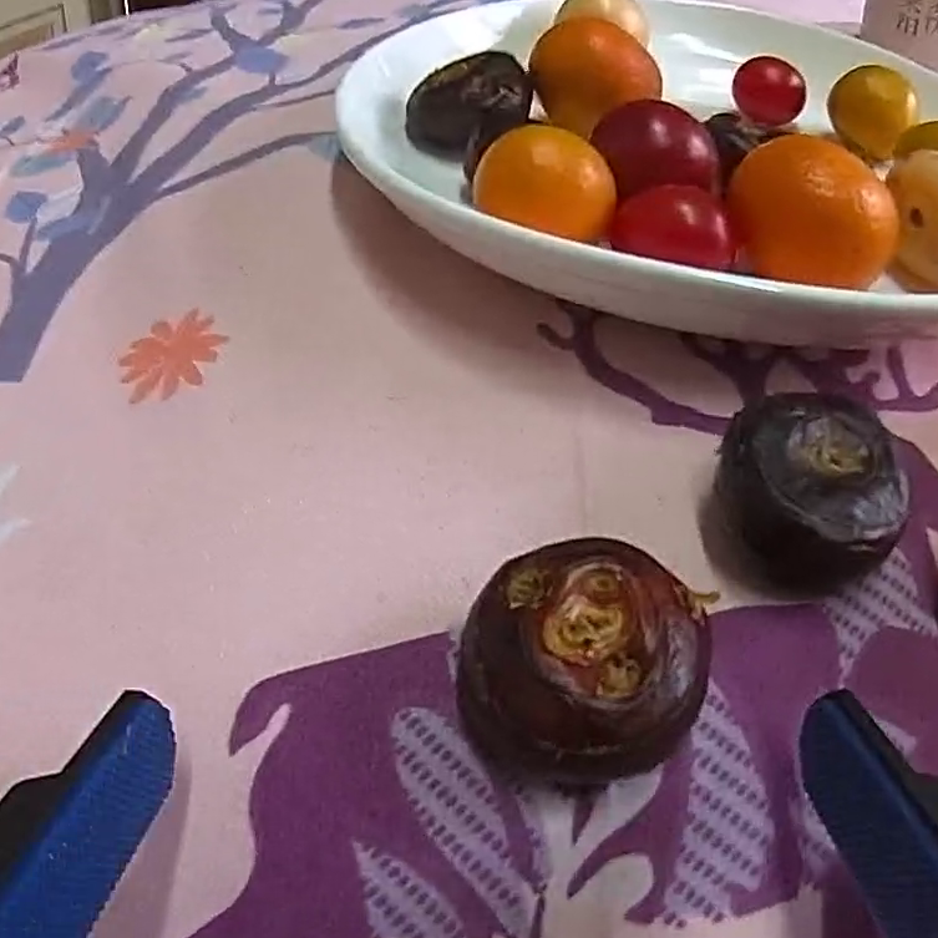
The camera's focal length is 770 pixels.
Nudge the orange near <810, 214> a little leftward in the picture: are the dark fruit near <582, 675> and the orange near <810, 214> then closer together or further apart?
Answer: closer together
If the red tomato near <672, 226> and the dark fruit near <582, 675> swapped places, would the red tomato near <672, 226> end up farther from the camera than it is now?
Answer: no
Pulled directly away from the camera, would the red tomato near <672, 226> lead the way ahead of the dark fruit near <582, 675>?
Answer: yes
